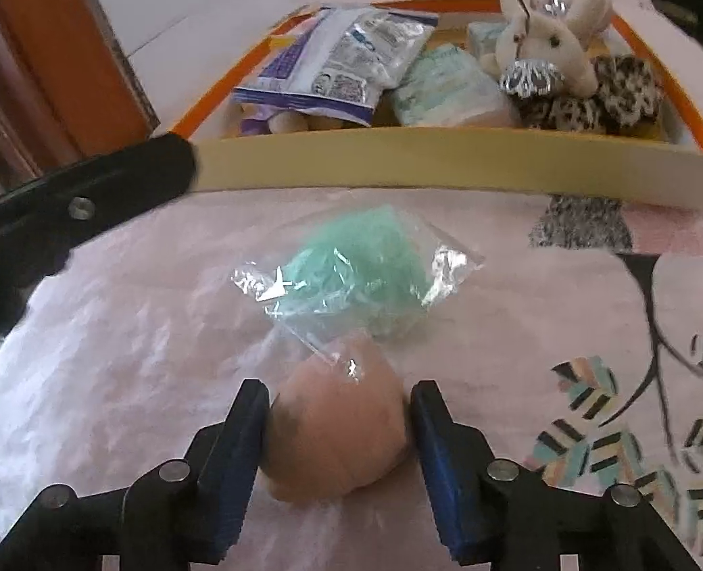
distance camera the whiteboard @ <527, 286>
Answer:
not in view
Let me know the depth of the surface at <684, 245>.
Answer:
0.139 metres
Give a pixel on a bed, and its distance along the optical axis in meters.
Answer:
<161, 334>, 0.165 metres
